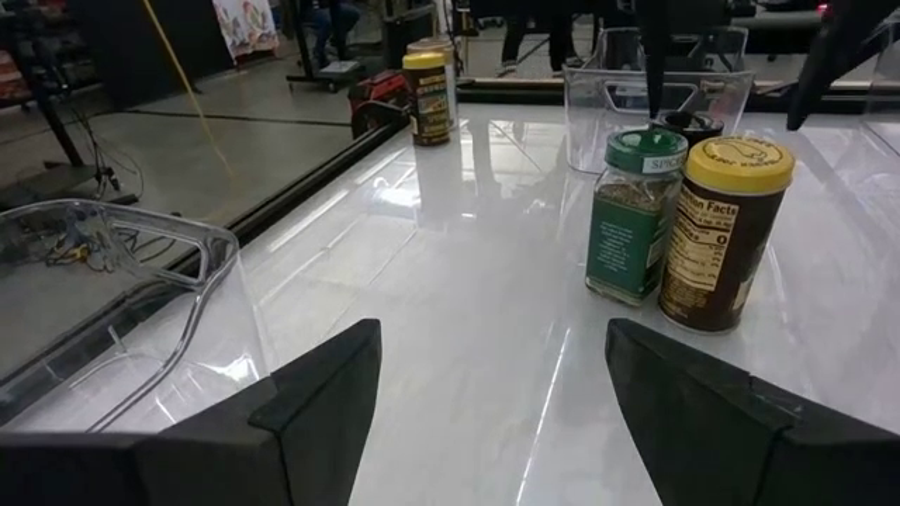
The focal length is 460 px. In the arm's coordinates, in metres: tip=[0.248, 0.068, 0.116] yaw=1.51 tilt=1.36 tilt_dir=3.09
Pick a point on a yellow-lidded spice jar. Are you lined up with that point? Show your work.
Yellow-lidded spice jar: at (738, 170)
Where the gripper would land if lowered vertically: below the picture
Error right in the picture ≈ 0.129 m
Error up in the picture ≈ 0.129 m
Picture right, in the arm's axes = (cos(yaw), sin(yaw)) = (cos(1.51), sin(1.51)) = (0.061, 0.998)
Picture up, in the arm's axes = (-sin(yaw), cos(yaw)) = (-0.998, 0.061)
Move = error right × picture right + error up × picture up = 0.129 × (0.061, 0.998) + 0.129 × (-0.998, 0.061) = (-0.121, 0.137) m
Target = tip + move = (0.248, 0.068) + (-0.121, 0.137) = (0.127, 0.205) m
Distance to move = √((-0.121)² + 0.137²) = 0.183 m
Lined up (within 0.02 m)? 0.183 ≥ 0.02, so no
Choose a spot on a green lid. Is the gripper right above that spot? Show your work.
Green lid: at (644, 152)
Where the gripper would land if lowered vertically: below the picture
Error right in the picture ≈ 0.093 m
Error up in the picture ≈ 0.160 m
Picture right, in the arm's axes = (cos(yaw), sin(yaw)) = (cos(1.51), sin(1.51)) = (0.061, 0.998)
Picture up, in the arm's axes = (-sin(yaw), cos(yaw)) = (-0.998, 0.061)
Move = error right × picture right + error up × picture up = 0.093 × (0.061, 0.998) + 0.160 × (-0.998, 0.061) = (-0.154, 0.103) m
Target = tip + move = (0.248, 0.068) + (-0.154, 0.103) = (0.094, 0.171) m
Distance to move = √((-0.154)² + 0.103²) = 0.185 m
Lined up (within 0.02 m)? 0.185 ≥ 0.02, so no
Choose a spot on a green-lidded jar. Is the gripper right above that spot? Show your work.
Green-lidded jar: at (639, 183)
Where the gripper would land if lowered vertically: below the picture
Error right in the picture ≈ 0.093 m
Error up in the picture ≈ 0.159 m
Picture right, in the arm's axes = (cos(yaw), sin(yaw)) = (cos(1.51), sin(1.51)) = (0.061, 0.998)
Picture up, in the arm's axes = (-sin(yaw), cos(yaw)) = (-0.998, 0.061)
Move = error right × picture right + error up × picture up = 0.093 × (0.061, 0.998) + 0.159 × (-0.998, 0.061) = (-0.153, 0.103) m
Target = tip + move = (0.248, 0.068) + (-0.153, 0.103) = (0.095, 0.171) m
Distance to move = √((-0.153)² + 0.103²) = 0.184 m
Lined up (within 0.02 m)? 0.184 ≥ 0.02, so no
